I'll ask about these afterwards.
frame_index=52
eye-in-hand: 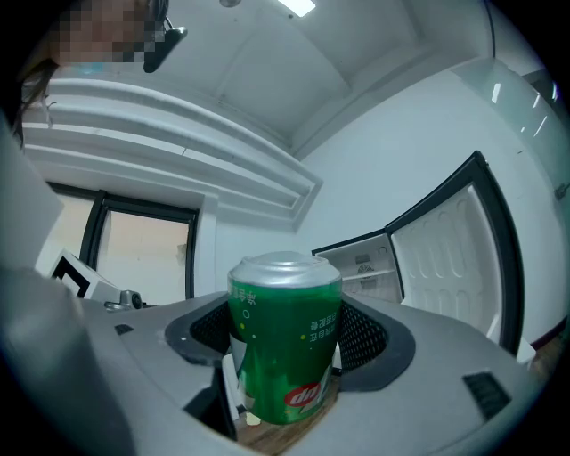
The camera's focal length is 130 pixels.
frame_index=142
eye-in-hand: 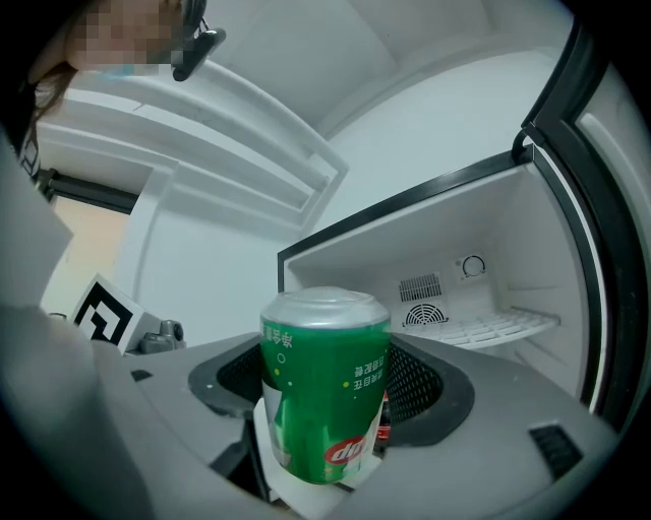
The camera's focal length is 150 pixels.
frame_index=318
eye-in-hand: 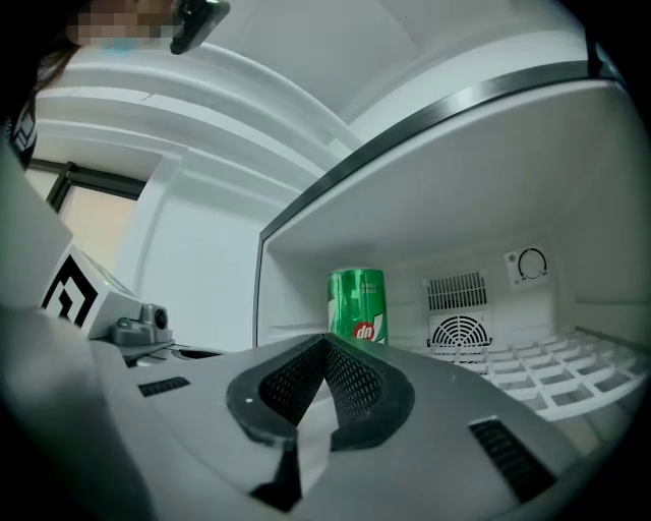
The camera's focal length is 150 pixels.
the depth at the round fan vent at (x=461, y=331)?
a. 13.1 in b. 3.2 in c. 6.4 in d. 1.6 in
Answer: c.
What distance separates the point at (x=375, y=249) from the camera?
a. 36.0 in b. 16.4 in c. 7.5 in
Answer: c.
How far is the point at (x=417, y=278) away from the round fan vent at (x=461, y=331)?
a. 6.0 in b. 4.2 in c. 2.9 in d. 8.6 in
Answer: b.
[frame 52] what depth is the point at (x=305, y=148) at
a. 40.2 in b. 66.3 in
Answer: b.
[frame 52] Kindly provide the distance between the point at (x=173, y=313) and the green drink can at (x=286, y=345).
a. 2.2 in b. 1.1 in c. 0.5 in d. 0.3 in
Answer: a.
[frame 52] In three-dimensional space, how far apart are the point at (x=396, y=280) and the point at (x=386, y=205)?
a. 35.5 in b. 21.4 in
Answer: b.
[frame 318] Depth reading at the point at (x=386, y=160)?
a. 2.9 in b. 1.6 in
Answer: a.
